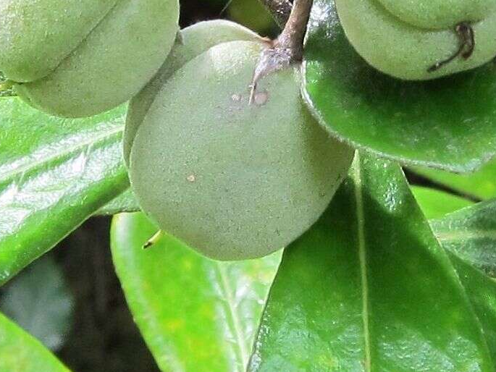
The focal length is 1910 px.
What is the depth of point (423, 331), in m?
0.223
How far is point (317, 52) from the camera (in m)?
0.217
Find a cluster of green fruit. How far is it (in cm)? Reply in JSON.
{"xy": [225, 71], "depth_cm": 21.6}
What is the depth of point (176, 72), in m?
0.221
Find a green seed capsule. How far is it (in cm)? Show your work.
Position in the image: (229, 154)
Edge pixels: (167, 71), (295, 237)
Size in the image = sqrt((295 - 167)**2 + (237 - 71)**2) = 210 px
True size ~ 2.4 cm
Depth = focal length * true size / size in the image = 1910 * 2.4 / 210 = 21.8 cm
